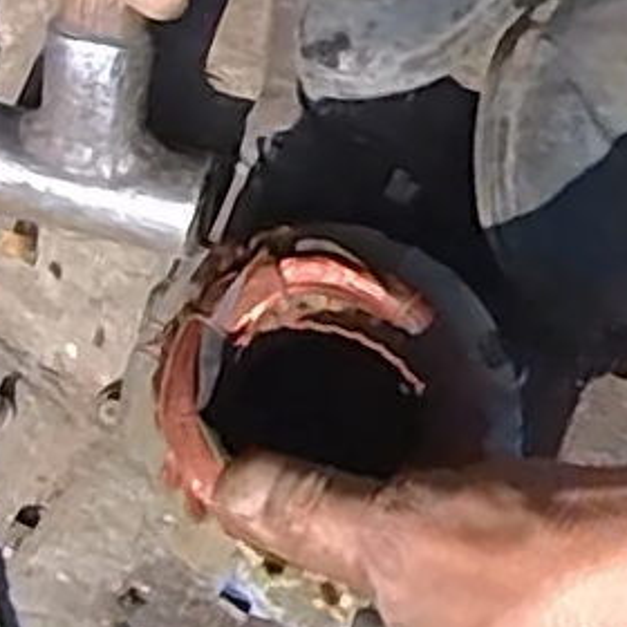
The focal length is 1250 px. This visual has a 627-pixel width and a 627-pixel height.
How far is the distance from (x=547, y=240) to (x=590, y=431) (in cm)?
9.9

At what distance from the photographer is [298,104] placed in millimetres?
470

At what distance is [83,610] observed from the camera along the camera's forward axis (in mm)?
434

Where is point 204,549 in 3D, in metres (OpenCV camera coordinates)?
(-0.032, 0.069, 0.368)

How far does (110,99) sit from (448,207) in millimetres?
129

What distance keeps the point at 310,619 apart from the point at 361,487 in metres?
0.08

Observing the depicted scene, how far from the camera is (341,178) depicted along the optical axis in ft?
1.53

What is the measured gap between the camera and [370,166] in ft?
1.53

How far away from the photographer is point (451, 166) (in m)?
0.46

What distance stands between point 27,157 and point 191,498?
143mm

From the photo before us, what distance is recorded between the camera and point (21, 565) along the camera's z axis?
440mm

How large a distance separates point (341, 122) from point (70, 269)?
11.7cm

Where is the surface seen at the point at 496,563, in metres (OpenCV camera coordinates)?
(0.035, 0.048, 0.249)

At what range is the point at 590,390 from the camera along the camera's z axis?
45.1 cm

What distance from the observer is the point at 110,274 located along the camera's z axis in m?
0.46

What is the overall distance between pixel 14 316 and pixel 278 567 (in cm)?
16.0

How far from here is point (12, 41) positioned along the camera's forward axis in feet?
1.61

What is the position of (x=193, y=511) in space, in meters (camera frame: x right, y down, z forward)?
(-0.035, 0.057, 0.362)
